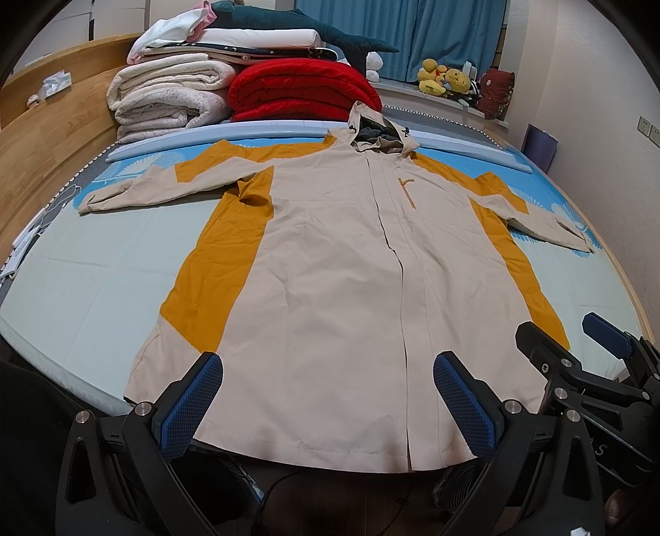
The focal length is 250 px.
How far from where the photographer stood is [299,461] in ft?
0.597

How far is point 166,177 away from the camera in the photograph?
0.493 metres

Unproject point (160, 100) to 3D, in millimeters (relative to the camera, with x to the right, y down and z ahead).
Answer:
(-621, -663, 607)

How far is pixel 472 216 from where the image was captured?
470mm

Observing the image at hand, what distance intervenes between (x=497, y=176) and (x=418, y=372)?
64.0 centimetres

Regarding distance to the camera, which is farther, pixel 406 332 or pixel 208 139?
pixel 208 139

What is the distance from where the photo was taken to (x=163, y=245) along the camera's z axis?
353mm

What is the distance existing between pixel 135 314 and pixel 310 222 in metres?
0.292

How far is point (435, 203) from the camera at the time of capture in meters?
0.485

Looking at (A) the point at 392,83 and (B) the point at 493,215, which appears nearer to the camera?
(B) the point at 493,215

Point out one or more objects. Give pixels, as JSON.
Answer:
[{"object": "bed", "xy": [90, 297]}]

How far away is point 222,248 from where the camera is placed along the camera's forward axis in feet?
1.125

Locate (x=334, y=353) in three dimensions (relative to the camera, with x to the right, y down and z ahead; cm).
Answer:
(0.6, 7.6, 25.6)

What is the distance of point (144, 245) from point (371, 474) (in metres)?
0.463

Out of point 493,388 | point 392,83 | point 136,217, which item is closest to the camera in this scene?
point 493,388

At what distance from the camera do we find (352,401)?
223mm

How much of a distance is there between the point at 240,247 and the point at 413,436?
0.322 meters

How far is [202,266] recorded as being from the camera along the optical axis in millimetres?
314
